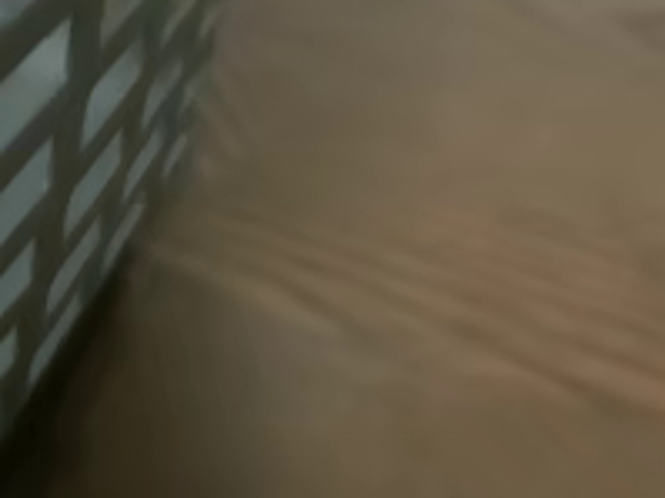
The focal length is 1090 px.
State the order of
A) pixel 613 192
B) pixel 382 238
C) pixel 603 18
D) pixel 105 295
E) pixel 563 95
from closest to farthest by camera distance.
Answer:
pixel 105 295
pixel 382 238
pixel 613 192
pixel 563 95
pixel 603 18

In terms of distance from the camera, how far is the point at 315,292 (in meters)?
0.339

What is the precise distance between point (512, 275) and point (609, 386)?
0.051m

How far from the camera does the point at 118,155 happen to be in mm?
229

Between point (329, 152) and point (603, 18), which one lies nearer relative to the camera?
point (329, 152)

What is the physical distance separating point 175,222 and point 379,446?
0.329 ft

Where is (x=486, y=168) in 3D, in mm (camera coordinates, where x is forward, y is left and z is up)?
(400, -58, 30)

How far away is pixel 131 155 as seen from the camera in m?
0.239

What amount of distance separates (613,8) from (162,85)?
0.328 meters

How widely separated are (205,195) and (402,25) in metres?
0.147

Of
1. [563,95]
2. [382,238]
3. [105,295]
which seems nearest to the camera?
[105,295]

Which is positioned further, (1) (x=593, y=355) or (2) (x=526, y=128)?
(2) (x=526, y=128)

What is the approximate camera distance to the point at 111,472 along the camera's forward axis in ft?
0.927

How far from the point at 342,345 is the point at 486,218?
0.083 m

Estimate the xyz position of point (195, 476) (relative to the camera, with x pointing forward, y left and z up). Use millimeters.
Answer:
(285, 33, -57)

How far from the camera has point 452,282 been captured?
13.86 inches

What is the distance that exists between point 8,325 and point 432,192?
0.206 metres

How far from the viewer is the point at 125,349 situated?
311mm

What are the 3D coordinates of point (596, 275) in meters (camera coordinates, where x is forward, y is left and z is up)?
(0.367, -0.091, -0.009)

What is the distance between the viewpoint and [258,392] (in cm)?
30.8

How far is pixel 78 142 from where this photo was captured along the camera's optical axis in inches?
7.44

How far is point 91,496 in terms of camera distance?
0.909 feet

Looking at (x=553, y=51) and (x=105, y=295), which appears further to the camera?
(x=553, y=51)
